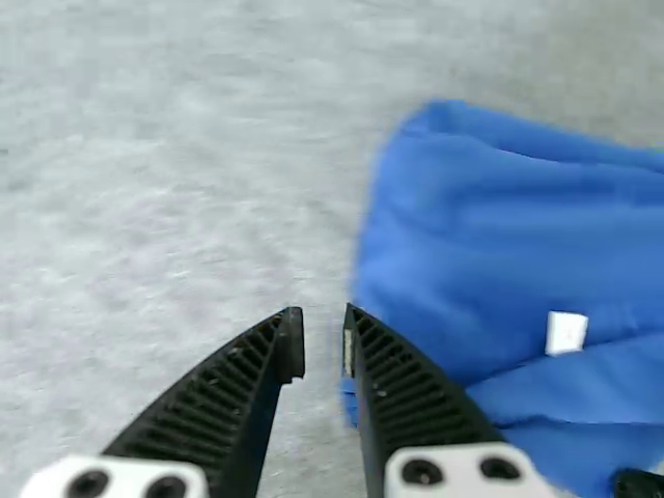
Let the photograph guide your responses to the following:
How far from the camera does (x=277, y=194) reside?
7.73 inches

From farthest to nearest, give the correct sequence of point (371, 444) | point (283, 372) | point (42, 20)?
point (42, 20) → point (283, 372) → point (371, 444)

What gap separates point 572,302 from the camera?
200 mm

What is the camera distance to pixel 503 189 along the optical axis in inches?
7.28

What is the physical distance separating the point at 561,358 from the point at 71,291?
8.43 inches

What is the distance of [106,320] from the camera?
0.215 metres

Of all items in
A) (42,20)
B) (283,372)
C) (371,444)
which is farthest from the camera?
(42,20)

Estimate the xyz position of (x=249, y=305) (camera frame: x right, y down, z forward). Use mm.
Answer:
(-32, 28, 214)

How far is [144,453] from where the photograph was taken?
0.259 feet

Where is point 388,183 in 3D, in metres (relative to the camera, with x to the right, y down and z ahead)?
(0.028, -0.024, 0.190)

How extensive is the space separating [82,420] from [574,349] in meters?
0.233

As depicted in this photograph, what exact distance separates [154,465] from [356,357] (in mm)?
55

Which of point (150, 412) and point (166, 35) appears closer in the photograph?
point (150, 412)

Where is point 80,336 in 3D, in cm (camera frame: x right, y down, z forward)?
(-11.0, 4.3, 21.8)

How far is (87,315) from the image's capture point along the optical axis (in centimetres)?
21.4

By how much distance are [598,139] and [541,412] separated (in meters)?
0.113

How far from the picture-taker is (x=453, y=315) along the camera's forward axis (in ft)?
0.637

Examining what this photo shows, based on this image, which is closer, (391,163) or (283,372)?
(283,372)

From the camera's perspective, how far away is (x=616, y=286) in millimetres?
203

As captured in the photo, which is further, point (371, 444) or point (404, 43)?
point (404, 43)

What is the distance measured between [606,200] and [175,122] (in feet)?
0.576

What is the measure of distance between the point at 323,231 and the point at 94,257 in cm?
9.9

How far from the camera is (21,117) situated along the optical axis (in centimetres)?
18.4
